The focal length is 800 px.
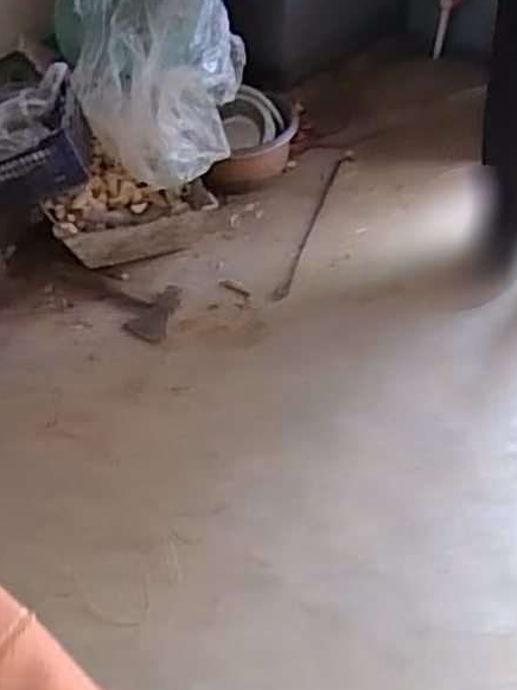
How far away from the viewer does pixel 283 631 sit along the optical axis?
1.26 m

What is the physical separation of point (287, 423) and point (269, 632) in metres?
0.40

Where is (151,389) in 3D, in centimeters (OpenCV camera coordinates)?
(-21.4, 8.8, 159.1)

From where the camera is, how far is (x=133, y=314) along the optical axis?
1.72 meters

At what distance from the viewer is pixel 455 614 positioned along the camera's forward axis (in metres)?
1.27

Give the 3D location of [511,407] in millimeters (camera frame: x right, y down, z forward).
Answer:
(484, 118, 1580)

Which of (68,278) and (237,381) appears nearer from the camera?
(237,381)

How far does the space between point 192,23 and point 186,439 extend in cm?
93.1

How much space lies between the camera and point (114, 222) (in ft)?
5.66

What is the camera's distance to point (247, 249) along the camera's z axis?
190.4 cm

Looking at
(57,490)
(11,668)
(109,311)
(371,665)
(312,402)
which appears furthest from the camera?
(109,311)

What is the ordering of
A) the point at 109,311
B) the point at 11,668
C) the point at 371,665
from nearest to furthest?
1. the point at 11,668
2. the point at 371,665
3. the point at 109,311

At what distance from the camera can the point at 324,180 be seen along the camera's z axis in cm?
211.7

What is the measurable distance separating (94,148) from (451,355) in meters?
0.96

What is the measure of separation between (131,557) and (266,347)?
1.814 feet

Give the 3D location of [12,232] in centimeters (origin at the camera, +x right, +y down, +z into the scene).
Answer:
(-58.1, -26.5, 185.1)

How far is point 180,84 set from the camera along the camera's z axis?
1.79 m

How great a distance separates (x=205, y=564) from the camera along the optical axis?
1.32 metres

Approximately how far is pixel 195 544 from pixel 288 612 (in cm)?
18.6

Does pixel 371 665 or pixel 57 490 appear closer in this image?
pixel 371 665

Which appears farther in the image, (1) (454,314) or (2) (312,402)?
(1) (454,314)

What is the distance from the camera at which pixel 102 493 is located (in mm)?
1379

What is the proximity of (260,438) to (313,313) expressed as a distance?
0.37 m
